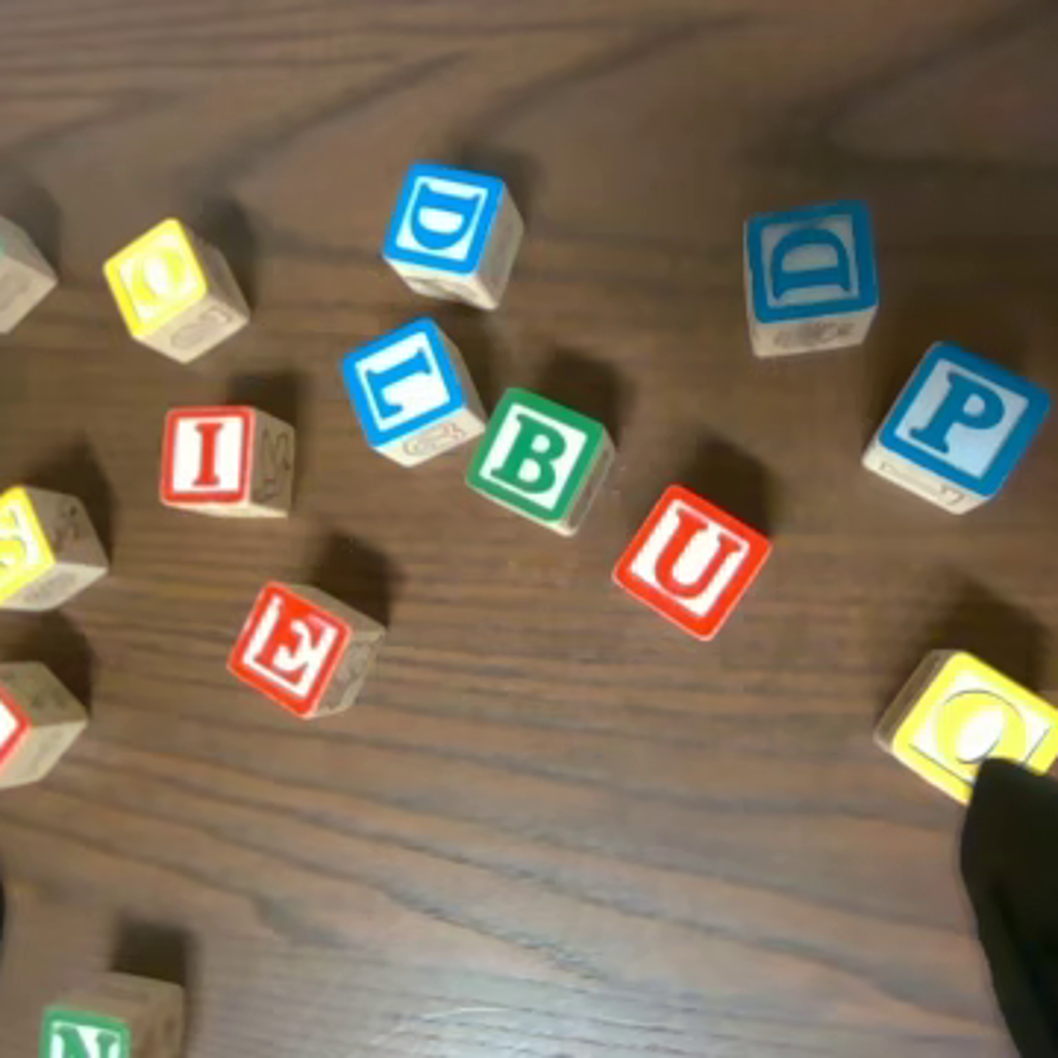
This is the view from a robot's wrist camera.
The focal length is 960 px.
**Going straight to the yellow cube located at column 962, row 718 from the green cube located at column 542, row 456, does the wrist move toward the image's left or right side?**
right

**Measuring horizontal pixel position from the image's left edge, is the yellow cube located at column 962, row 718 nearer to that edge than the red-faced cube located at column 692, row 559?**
no

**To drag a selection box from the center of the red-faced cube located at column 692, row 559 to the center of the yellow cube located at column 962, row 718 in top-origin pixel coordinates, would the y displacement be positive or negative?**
positive

